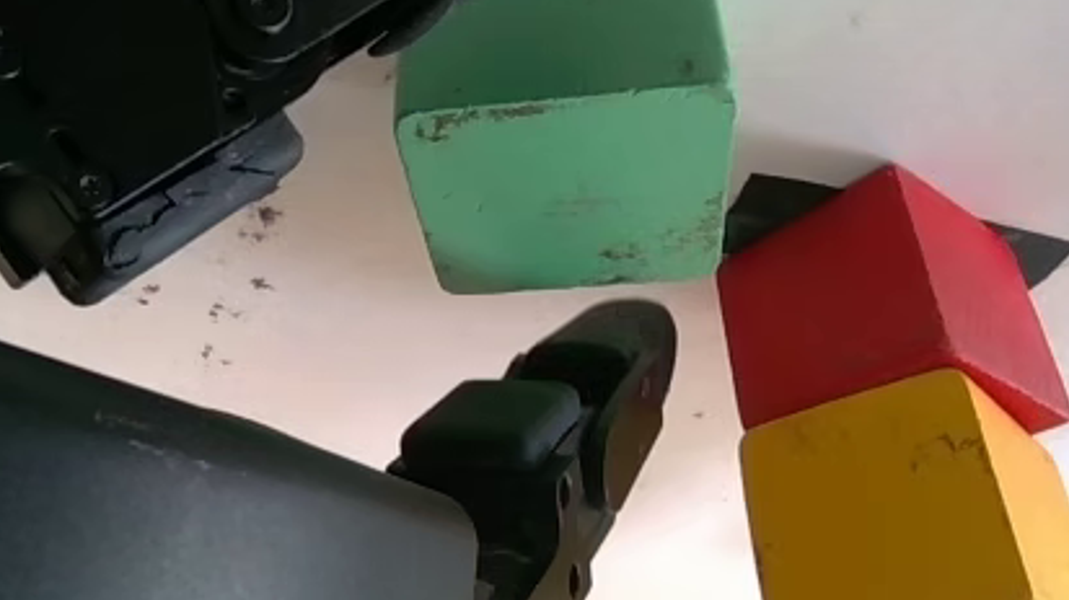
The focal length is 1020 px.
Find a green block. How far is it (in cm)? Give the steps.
Position in the image: (565, 96)
Edge pixels: (397, 94), (730, 71)
Span in the image = sqrt((730 - 397)^2 + (94 - 71)^2) = 334 px
Actual span ≈ 4.6 cm
Distance = focal length * actual span / span in the image = 1020 * 4.6 / 334 = 14.0 cm
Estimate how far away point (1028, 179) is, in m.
0.22
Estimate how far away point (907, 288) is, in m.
0.20
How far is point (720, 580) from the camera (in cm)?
44.0
